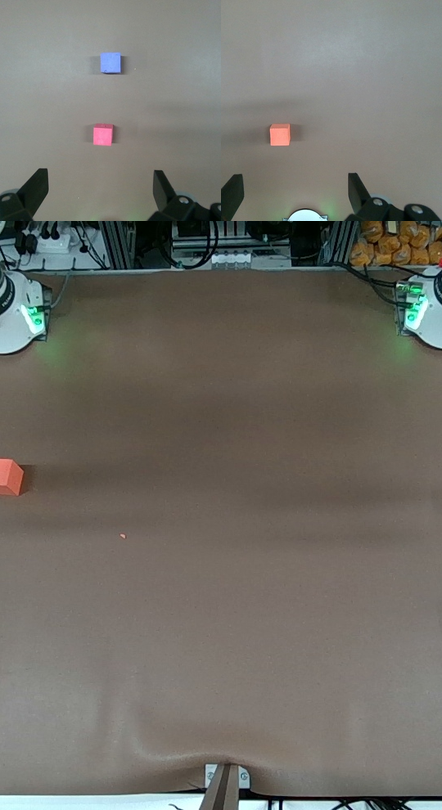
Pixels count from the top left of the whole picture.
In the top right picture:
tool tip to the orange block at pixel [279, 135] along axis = 0.424 metres
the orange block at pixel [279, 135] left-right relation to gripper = left
